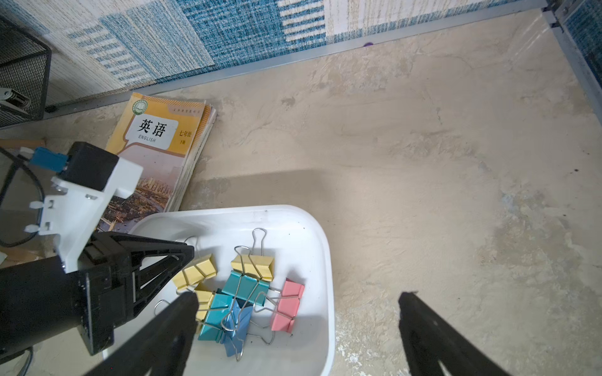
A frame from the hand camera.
Query: Scanning this image right to left, as in Arabic, would you reach the book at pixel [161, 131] after or before the centre?
Result: after
Query: Should an alarm that triggers when the blue clip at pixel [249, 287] is left of the gripper in the camera view stay silent?
Result: no
Query: Looking through the wrist camera, on which side of the gripper would you not find the book: right or left?
Result: right
Query: If you spun the picture half a turn, which of the book or the blue clip would sit lower in the frame?
Result: the book
Query: Cropping away the lower part of the picture bit by bit, which of the book or the blue clip is the last to remain?
Result: the book
Query: From the camera's view, if a tape measure were pulled out from the blue clip to reach the gripper, which way would it extend, right or left?
Result: right
